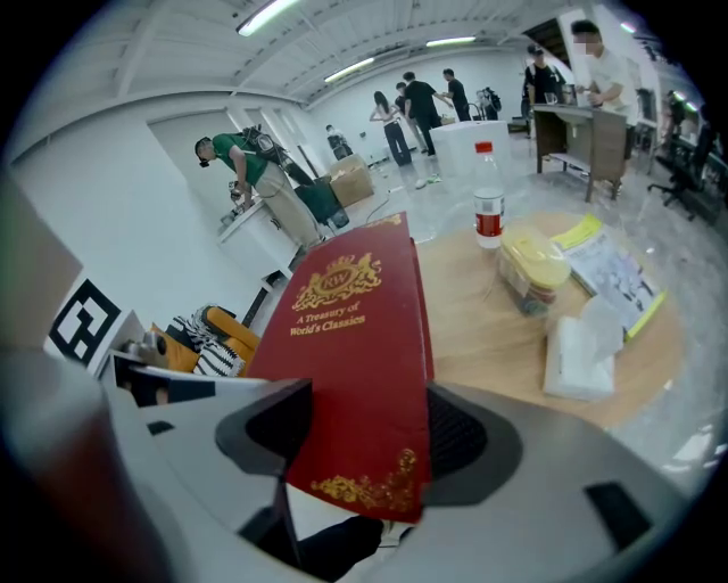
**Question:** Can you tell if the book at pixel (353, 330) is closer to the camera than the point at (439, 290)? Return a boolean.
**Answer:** True

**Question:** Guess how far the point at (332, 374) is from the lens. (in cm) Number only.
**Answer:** 11.5

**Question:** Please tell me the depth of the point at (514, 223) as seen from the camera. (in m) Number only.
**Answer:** 0.336

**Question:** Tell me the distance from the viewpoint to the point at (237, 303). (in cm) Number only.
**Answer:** 146.4

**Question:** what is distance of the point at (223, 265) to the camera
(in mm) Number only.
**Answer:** 1386

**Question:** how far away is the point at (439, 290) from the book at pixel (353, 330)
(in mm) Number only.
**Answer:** 267

